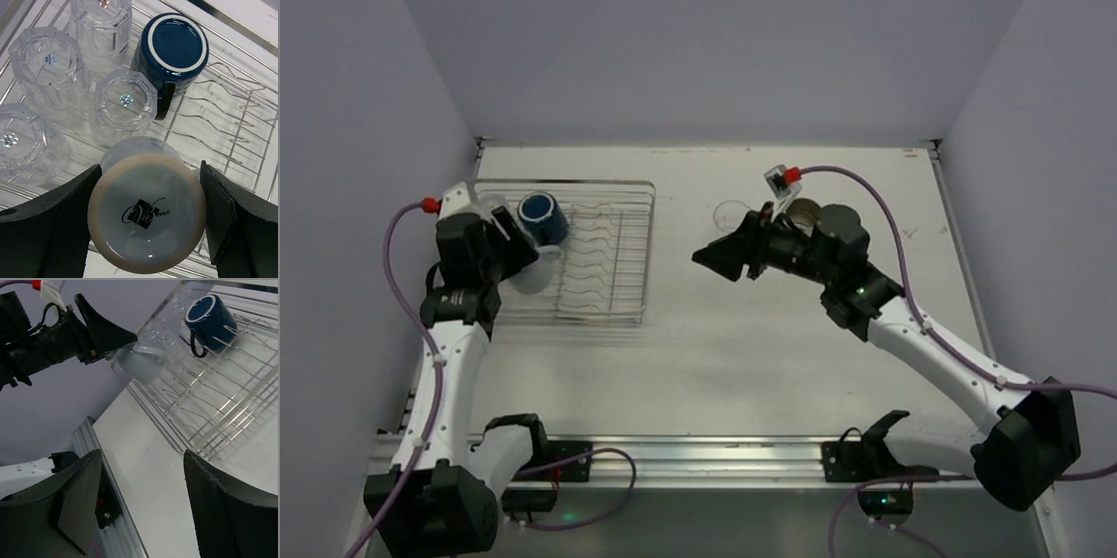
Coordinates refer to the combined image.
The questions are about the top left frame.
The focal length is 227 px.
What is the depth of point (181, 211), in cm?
11.2
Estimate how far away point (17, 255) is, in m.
0.064
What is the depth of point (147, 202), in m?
0.111
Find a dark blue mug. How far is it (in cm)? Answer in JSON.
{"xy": [171, 49], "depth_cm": 25.3}
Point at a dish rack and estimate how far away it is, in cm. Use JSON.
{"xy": [264, 119], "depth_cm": 41.6}
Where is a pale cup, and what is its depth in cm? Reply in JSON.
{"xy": [145, 223], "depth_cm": 11.1}
